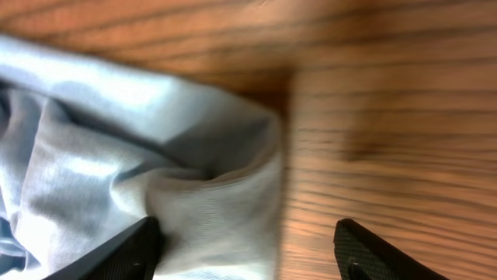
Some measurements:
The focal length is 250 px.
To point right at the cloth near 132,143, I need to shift 5 centimeters left and 2 centimeters up.
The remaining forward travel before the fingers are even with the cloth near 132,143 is 4 centimeters.
